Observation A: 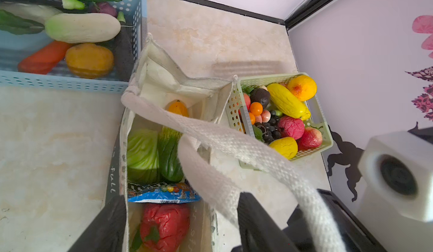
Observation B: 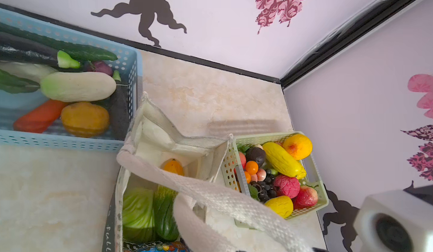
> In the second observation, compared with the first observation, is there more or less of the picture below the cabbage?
Less
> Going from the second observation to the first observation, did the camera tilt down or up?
Down
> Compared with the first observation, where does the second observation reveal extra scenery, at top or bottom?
Top
